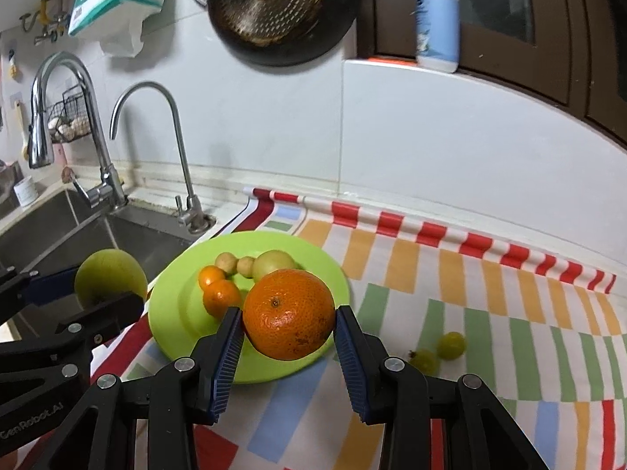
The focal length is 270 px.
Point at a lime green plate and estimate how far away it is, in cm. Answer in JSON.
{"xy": [180, 321], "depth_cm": 26.0}
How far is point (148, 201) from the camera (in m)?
0.544
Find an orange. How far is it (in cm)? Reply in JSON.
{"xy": [288, 309], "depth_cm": 10.5}
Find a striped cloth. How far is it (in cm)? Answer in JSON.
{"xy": [280, 426], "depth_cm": 18.4}
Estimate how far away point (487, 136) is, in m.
0.269
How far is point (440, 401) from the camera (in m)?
0.061
